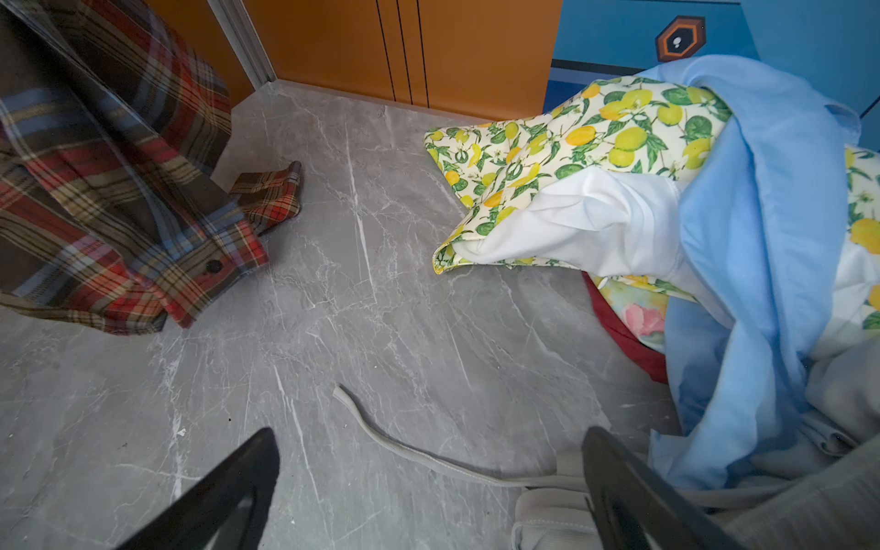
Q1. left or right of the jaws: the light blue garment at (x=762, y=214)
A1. right

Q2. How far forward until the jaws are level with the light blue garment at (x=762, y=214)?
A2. approx. 5.8 in

